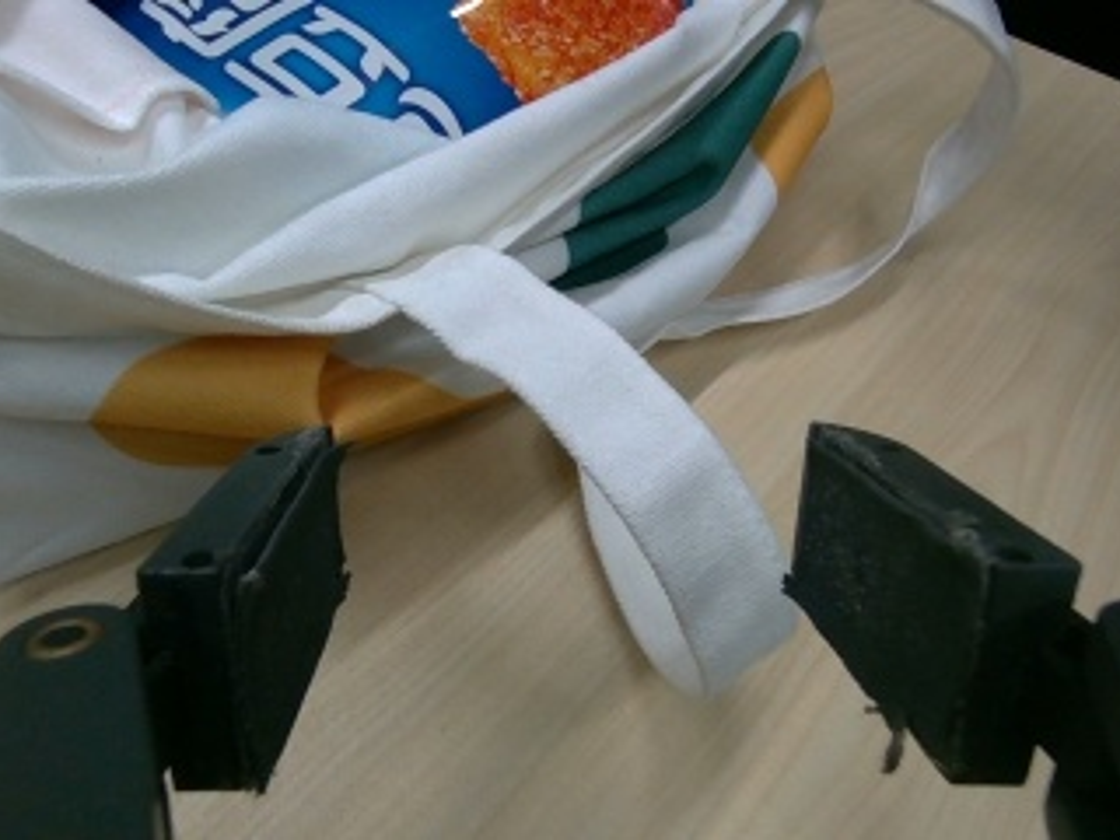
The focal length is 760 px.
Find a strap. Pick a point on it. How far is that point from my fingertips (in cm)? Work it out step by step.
Where the fingertips would meet: pixel (576, 470), depth ~ 11.4 cm
Strap: pixel (642, 481), depth ~ 12.6 cm
Forward = object depth - fingertip depth = 12.6 - 11.4 = 1.2 cm
Right of the fingertips ~ 1.2 cm
Down from the fingertips ~ 0.3 cm
Distance = sqrt(forward**2 + right**2 + down**2) = sqrt(1.2**2 + 1.2**2 + 0.3**2) = 1.7 cm
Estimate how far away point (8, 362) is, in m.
0.135
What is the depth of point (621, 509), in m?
0.125
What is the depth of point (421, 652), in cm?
17.9
